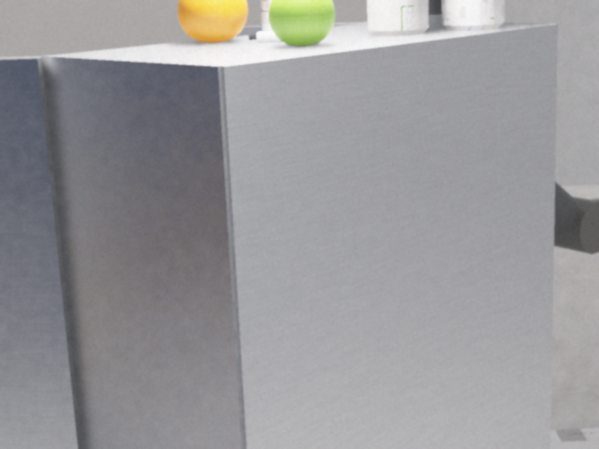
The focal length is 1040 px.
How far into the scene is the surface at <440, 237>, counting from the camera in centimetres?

106 centimeters.

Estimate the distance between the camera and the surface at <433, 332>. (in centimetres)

108 centimeters.

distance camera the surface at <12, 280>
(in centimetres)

107 centimeters.

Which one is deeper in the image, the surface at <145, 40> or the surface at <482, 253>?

The surface at <145, 40>.

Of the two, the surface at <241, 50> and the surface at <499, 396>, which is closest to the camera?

The surface at <241, 50>.

